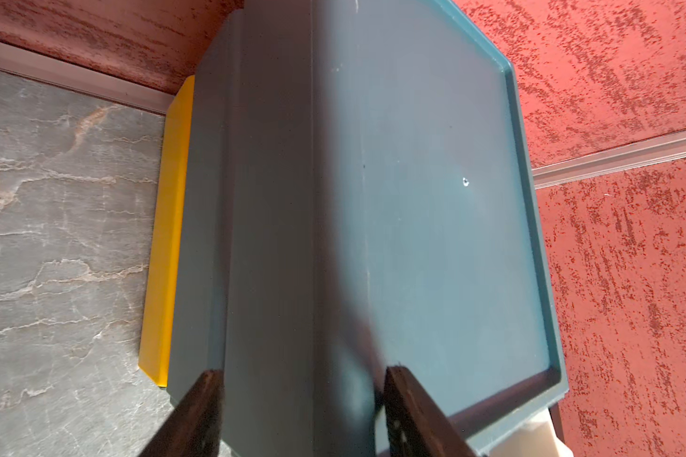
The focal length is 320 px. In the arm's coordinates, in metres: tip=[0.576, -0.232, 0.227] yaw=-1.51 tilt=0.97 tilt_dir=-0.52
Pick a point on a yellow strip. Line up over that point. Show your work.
Yellow strip: pixel (153, 346)
Where the gripper would land: (305, 383)
Error right in the picture ≈ -0.003 m
Error up in the picture ≈ -0.004 m
Picture right, in the arm's axes = (cos(yaw), sin(yaw)) = (cos(-1.51), sin(-1.51)) = (0.061, -0.998)
Picture up, in the arm's axes = (-sin(yaw), cos(yaw)) = (0.998, 0.061)
Move = error right × picture right + error up × picture up = -0.003 × (0.061, -0.998) + (-0.004) × (0.998, 0.061) = (-0.004, 0.003) m
New position = tip + move = (0.576, -0.232) + (-0.004, 0.003) = (0.572, -0.229) m
Distance to move = √((-0.004)² + 0.003²) = 0.005 m
Lined up already (within 0.02 m)? 0.005 < 0.02, so yes
